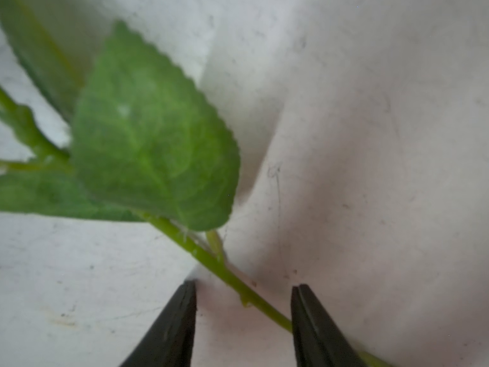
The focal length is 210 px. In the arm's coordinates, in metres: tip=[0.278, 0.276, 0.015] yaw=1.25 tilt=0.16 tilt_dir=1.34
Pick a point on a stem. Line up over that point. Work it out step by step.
Stem: pixel (199, 250)
Spot straight below the gripper: (247, 283)
Gap right in the picture ≈ -0.020 m
Gap up in the picture ≈ 0.023 m
Picture right, in the arm's axes = (cos(yaw), sin(yaw)) = (cos(1.25), sin(1.25)) = (0.315, 0.949)
Picture up, in the arm's axes = (-sin(yaw), cos(yaw)) = (-0.949, 0.315)
Move = gap right × picture right + gap up × picture up = -0.020 × (0.315, 0.949) + 0.023 × (-0.949, 0.315) = (-0.028, -0.012) m
Target = tip + move = (0.278, 0.276) + (-0.028, -0.012) = (0.250, 0.264) m
Length of the move = √((-0.028)² + (-0.012)²) = 0.030 m
Lined up before moving (within 0.02 m)? 0.030 ≥ 0.02, so no
